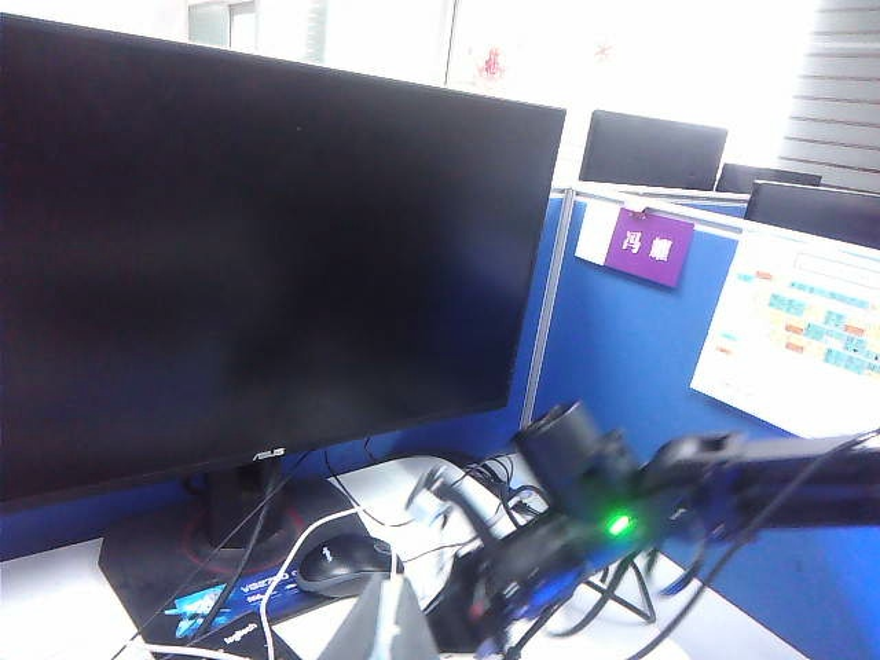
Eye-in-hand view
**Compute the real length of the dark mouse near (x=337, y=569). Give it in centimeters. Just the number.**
9.1

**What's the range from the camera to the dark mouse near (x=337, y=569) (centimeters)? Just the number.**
61.9

